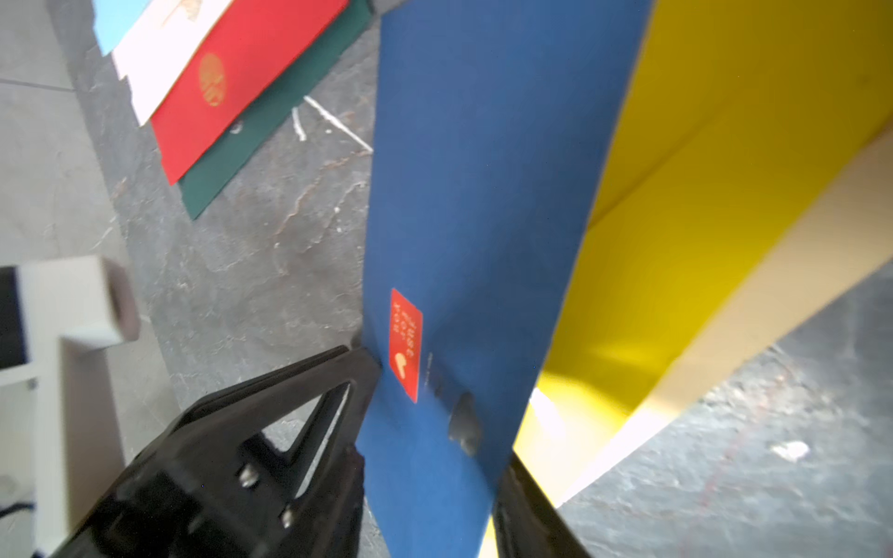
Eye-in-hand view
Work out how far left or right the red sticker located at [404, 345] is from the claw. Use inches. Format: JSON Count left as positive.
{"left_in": 0.5}
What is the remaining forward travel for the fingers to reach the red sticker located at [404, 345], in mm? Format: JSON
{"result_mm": 59}
